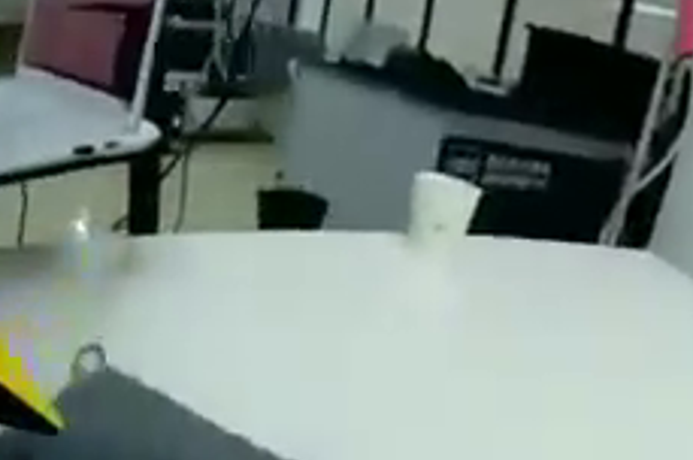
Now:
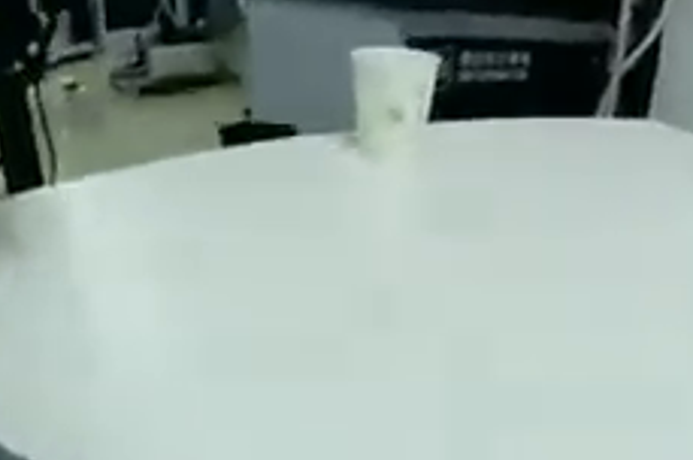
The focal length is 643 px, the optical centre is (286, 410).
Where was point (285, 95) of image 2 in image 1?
[321, 170]
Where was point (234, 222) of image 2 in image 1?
[321, 292]
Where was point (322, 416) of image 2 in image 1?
[387, 426]
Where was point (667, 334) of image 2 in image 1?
[610, 412]
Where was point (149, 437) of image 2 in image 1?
[281, 422]
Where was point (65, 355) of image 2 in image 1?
[214, 363]
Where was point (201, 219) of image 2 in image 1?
[296, 285]
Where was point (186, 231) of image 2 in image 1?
[287, 292]
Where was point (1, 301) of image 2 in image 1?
[155, 316]
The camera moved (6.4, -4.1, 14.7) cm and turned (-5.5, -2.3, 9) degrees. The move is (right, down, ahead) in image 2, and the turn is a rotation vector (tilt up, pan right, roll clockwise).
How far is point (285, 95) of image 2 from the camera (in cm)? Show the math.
Match in image 1: (321, 170)
Lens distortion: too large to triangulate
Depth by eye ≈ 222.8 cm
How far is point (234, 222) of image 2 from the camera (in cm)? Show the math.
Match in image 1: (321, 292)
Lens distortion: small
Corrected for the turn = (321, 292) rotated by (5.5, 2.3, -9) degrees = (324, 220)
Parallax in x = 324 - 234 = 90 px
Pixels from centre = 324 - 286 = 38 px
Depth = (focal length × move right - pixels from centre × move ahead) / parallax = (643 × 6.4 - 38 × 14.7) / 90 = (4115.2 - 558.6) / 90 = 3556.6 / 90 = 39.5 cm
